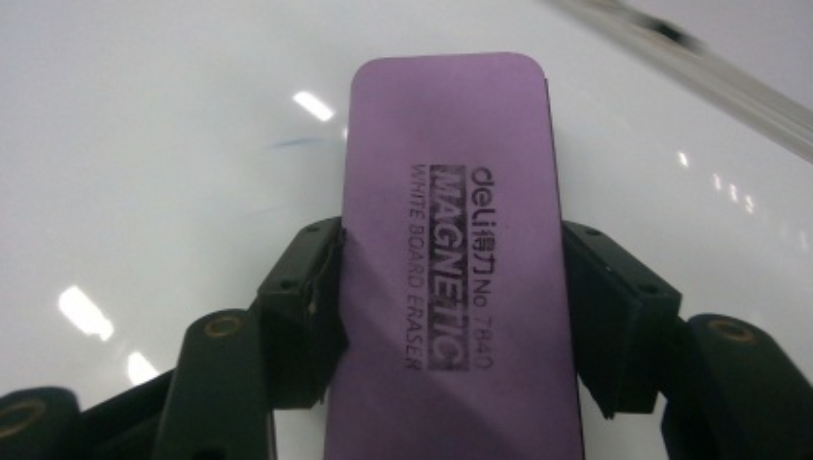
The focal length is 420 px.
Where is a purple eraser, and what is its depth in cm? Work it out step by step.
Location: (453, 388)
Edges: (344, 256), (562, 256)
Size in pixels = 562 − 344 = 218 px
True size ≈ 4.3 cm
Distance = focal length × true size ÷ size in pixels = 420 × 4.3 ÷ 218 = 8.3 cm
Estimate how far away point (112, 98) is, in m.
0.138
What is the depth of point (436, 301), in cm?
8.0
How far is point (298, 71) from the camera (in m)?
0.143
